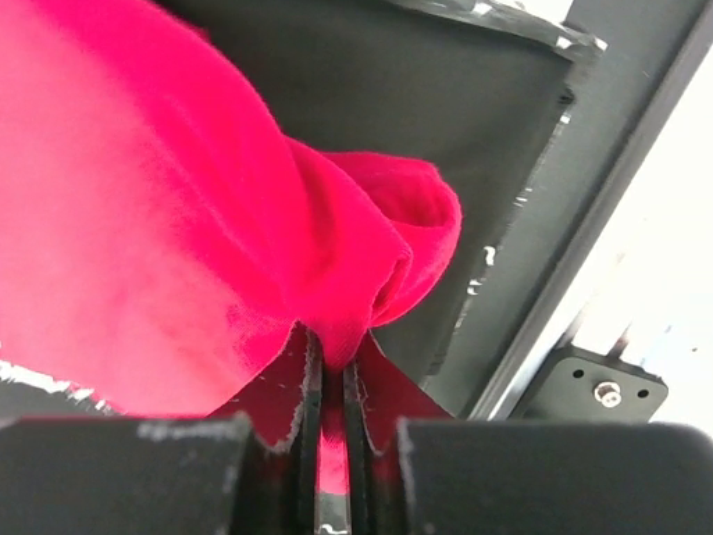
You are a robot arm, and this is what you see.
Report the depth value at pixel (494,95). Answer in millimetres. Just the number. 228
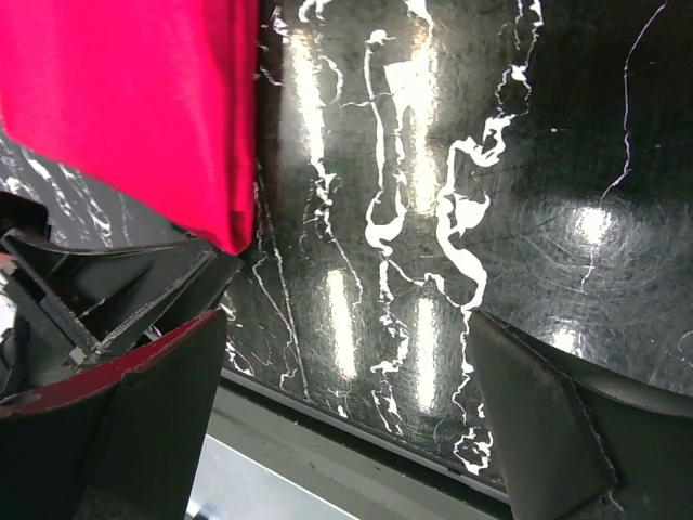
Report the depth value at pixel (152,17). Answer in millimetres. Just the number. 184
